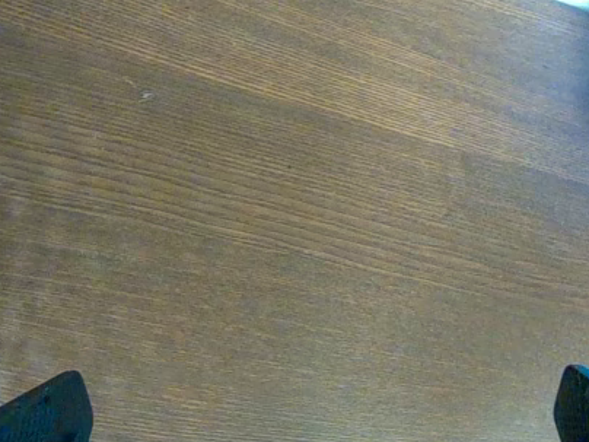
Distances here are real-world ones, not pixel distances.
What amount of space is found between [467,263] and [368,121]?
0.127 meters

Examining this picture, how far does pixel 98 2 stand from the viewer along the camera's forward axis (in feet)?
1.052

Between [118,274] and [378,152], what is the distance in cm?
19.3

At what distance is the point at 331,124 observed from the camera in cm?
33.8

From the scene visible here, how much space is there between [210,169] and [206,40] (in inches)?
3.56

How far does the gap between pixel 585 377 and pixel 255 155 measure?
10.46 inches

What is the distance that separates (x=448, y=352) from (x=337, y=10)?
0.858ft

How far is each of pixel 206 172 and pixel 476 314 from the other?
217mm

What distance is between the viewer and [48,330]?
29.3cm

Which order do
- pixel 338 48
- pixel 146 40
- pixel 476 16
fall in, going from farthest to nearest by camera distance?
pixel 476 16, pixel 338 48, pixel 146 40

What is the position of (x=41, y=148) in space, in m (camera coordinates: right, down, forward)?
(-0.157, -0.045, 0.305)

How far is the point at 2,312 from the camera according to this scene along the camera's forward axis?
0.290 meters

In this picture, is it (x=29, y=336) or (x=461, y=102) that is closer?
(x=29, y=336)

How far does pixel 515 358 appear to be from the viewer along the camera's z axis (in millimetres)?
340

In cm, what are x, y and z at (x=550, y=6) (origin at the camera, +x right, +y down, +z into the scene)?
(21.3, -17.8, 38.0)

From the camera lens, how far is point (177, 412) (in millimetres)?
299

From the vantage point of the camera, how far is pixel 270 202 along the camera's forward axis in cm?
32.4

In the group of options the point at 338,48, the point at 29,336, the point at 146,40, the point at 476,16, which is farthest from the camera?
the point at 476,16

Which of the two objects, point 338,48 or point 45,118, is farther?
point 338,48

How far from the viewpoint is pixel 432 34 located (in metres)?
0.359

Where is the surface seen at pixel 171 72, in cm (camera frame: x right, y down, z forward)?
(-8.2, -9.9, 32.3)

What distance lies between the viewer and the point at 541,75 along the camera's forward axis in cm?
37.1

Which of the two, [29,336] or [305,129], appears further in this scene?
[305,129]
